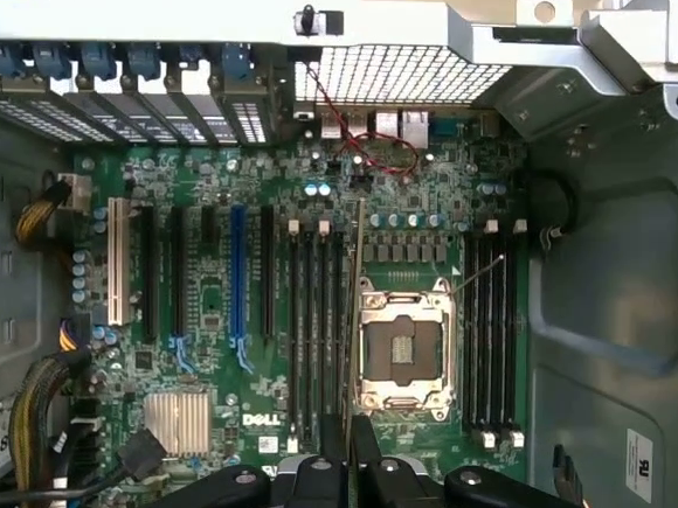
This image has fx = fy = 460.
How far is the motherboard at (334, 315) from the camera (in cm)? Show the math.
Actual span ≈ 30.9 cm
Edges: (91, 336), (525, 299)
Span in the image = √((525 − 91)² + (336 − 299)²) = 436 px
Distance = focal length × actual span / span in the image = 460 × 30.9 / 436 = 32.6 cm
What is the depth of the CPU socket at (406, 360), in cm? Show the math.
Actual span ≈ 8.2 cm
Edges: (406, 407), (408, 292)
Span in the image = √((408 − 406)² + (407 − 292)²) = 115 px
Distance = focal length × actual span / span in the image = 460 × 8.2 / 115 = 32.8 cm
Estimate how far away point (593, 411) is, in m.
0.263
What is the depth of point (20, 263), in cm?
27.3
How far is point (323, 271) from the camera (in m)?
0.327
